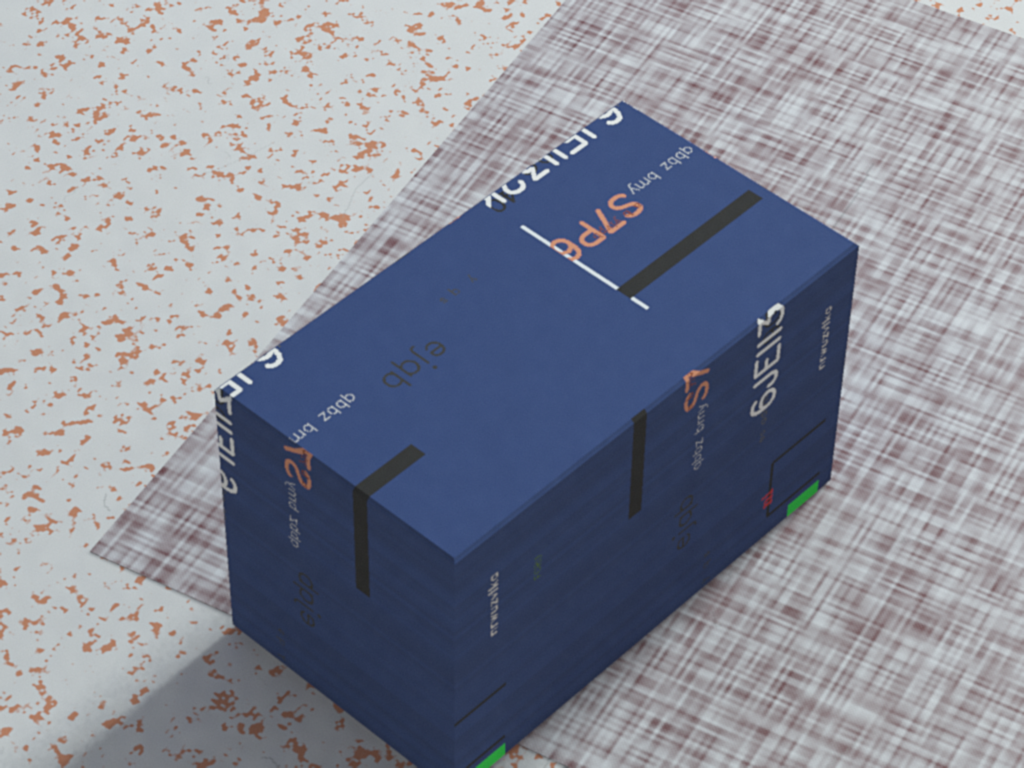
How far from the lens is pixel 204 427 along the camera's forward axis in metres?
0.73

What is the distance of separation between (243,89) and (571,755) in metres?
0.22

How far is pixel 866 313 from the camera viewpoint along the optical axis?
76.1 cm

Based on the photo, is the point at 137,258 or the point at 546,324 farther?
the point at 137,258

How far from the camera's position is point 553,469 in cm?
62.5

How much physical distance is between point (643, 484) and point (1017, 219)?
0.17 m

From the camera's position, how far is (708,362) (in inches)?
25.44

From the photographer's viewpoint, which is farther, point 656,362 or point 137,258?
point 137,258

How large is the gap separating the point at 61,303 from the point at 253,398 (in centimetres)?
13.7

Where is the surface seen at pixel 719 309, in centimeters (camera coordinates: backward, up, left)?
(-65.6, 1.5, -4.2)

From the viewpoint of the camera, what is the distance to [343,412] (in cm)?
63.5

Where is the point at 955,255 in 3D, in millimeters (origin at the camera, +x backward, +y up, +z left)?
(-775, 31, -106)

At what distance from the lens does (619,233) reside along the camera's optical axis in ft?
2.20

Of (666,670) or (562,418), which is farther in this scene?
(666,670)

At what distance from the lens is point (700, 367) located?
64.5cm

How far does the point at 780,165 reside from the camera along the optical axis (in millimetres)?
797
